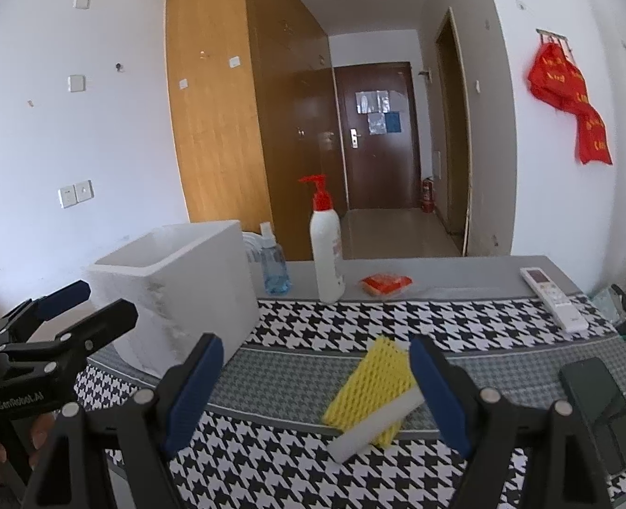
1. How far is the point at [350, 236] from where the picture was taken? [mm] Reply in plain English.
I'd say 2979 mm.
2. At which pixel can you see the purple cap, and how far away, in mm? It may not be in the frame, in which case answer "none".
none
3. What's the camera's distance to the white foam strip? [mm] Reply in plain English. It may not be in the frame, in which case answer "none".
It's roughly 213 mm from the lens.
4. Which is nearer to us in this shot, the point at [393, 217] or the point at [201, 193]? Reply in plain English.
It looks like the point at [201, 193] is nearer.
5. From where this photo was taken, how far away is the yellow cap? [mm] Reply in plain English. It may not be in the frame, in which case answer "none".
none
